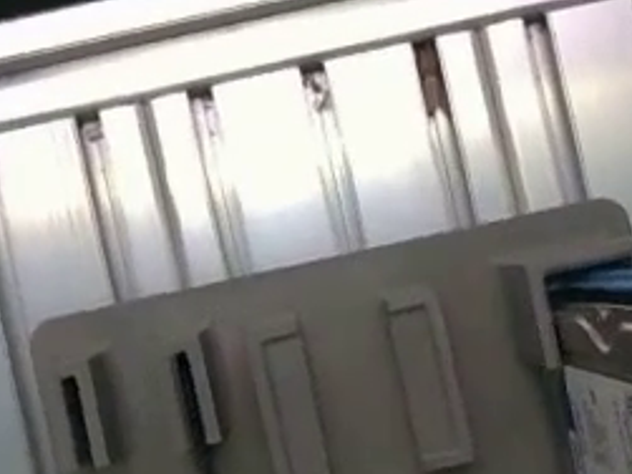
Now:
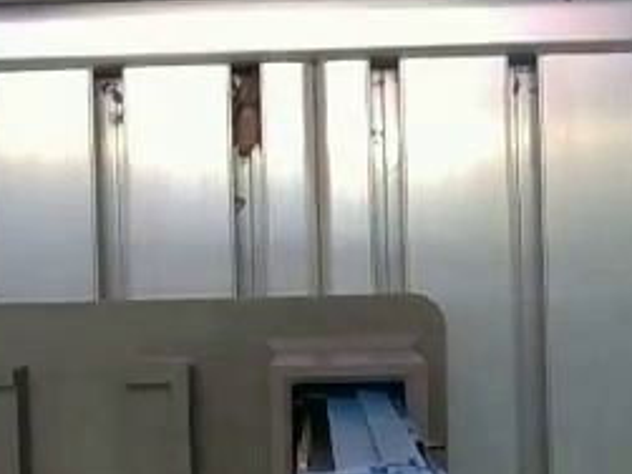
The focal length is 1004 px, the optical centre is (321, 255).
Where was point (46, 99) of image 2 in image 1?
[266, 98]
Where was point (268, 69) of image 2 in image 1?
[442, 40]
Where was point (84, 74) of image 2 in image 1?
[294, 72]
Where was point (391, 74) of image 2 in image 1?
[538, 27]
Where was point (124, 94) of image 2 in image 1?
[325, 84]
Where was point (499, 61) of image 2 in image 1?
[626, 0]
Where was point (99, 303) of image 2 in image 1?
[348, 254]
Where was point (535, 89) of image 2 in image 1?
out of view
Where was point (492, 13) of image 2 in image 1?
out of view
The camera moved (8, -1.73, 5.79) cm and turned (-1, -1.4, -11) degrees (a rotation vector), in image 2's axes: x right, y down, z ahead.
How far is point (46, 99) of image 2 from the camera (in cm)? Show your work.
Same point in image 1: (266, 98)
Lens distortion: small
With the camera's turn undone = (266, 98) rotated by (1, 1.4, 11) degrees = (323, 75)
Disparity in x = 323 - 46 = 277 px
Pixels from centre = 323 - 321 = 2 px
Depth = (focal length · move right - pixels from centre · move ahead) / disparity = (1004 · 8 - 2 · 5.79) / 277 = (8032 - 11.58) / 277 = 8020.42 / 277 = 29.0 cm
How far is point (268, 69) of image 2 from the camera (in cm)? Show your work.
Same point in image 1: (442, 40)
Lens distortion: small
With the camera's turn undone = (442, 40) rotated by (1, 1.4, 11) degrees = (508, 51)
Disparity in x = 508 - 268 = 240 px
Pixels from centre = 508 - 321 = 187 px
Depth = (focal length · move right - pixels from centre · move ahead) / disparity = (1004 · 8 - 187 · 5.79) / 240 = (8032 - 1082.73) / 240 = 6949.27 / 240 = 29.0 cm
